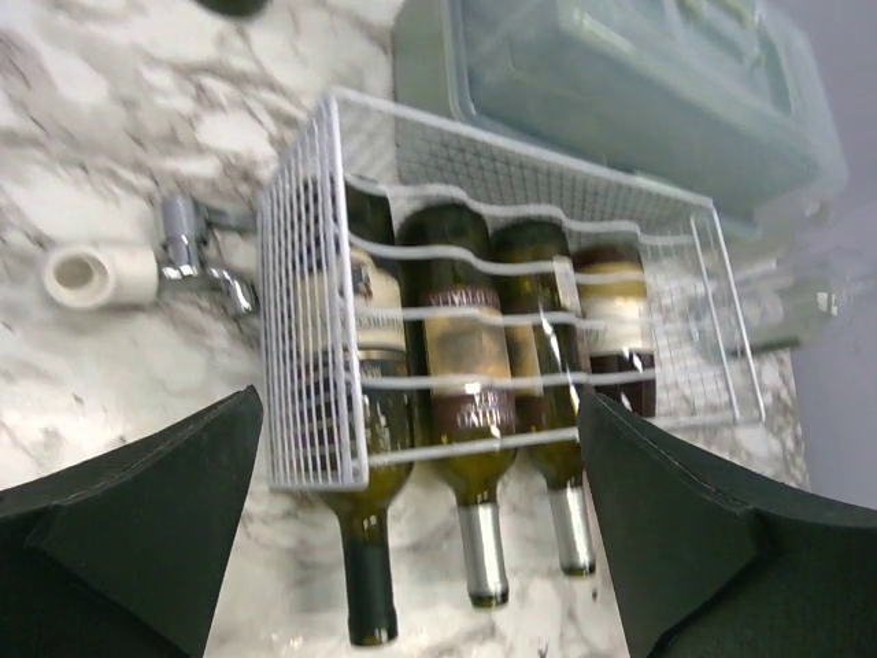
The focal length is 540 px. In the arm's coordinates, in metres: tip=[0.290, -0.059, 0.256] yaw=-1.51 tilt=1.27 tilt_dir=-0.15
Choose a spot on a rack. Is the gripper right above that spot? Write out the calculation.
Rack: at (366, 143)
Spot straight below the gripper: (219, 471)
Error right in the image ≈ 0.079 m
Error up in the image ≈ 0.271 m
Image right, in the arm's axes = (cos(yaw), sin(yaw)) = (cos(-1.51), sin(-1.51)) = (0.061, -0.998)
Image up, in the arm's axes = (-sin(yaw), cos(yaw)) = (0.998, 0.061)
Move = error right * image right + error up * image up = 0.079 * (0.061, -0.998) + 0.271 * (0.998, 0.061) = (0.275, -0.062) m
New position = tip + move = (0.290, -0.059) + (0.275, -0.062) = (0.565, -0.121) m
Length of the move = sqrt(0.275^2 + (-0.062)^2) = 0.282 m
Lined up (within 0.02 m)? 0.282 >= 0.02, so no
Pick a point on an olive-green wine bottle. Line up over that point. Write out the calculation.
Olive-green wine bottle: at (361, 510)
Spot straight below the gripper: (219, 471)
Error right in the image ≈ 0.072 m
Error up in the image ≈ -0.024 m
Image right, in the arm's axes = (cos(yaw), sin(yaw)) = (cos(-1.51), sin(-1.51)) = (0.061, -0.998)
Image up, in the arm's axes = (-sin(yaw), cos(yaw)) = (0.998, 0.061)
Move = error right * image right + error up * image up = 0.072 * (0.061, -0.998) + (-0.024) * (0.998, 0.061) = (-0.020, -0.073) m
New position = tip + move = (0.290, -0.059) + (-0.020, -0.073) = (0.270, -0.132) m
Length of the move = sqrt((-0.020)^2 + (-0.073)^2) = 0.076 m
Lined up already (within 0.02 m)? 0.076 >= 0.02, so no
